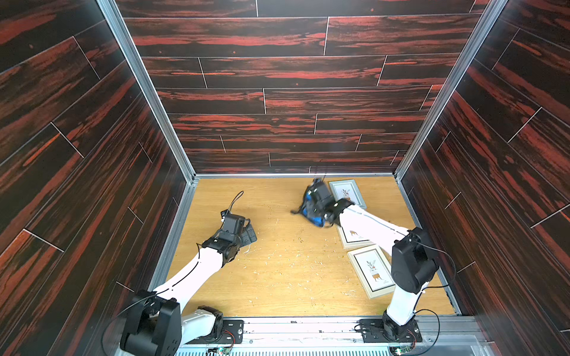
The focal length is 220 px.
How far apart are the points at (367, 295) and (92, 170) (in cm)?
99.7
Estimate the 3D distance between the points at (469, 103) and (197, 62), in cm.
100.2
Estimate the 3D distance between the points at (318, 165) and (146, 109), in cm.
84.7
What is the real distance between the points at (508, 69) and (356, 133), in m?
0.511
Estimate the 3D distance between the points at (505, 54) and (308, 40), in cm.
60.5
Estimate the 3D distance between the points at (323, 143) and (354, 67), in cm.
35.9
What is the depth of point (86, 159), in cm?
60.8
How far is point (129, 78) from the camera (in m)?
0.794
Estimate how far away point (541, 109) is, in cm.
56.3
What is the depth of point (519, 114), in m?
0.612
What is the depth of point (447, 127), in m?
0.889
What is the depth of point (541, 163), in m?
0.561
